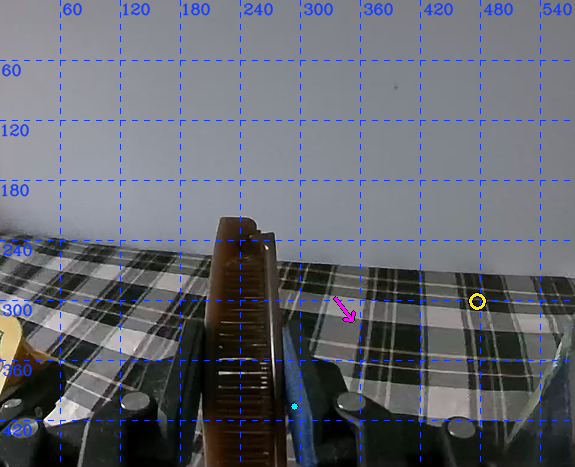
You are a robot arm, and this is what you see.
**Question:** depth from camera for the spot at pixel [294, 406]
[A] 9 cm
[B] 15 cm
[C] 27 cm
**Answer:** [A] 9 cm

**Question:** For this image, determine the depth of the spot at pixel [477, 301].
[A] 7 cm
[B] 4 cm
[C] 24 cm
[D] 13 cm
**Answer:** [C] 24 cm

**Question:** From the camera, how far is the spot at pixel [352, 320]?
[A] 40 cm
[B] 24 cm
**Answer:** [B] 24 cm

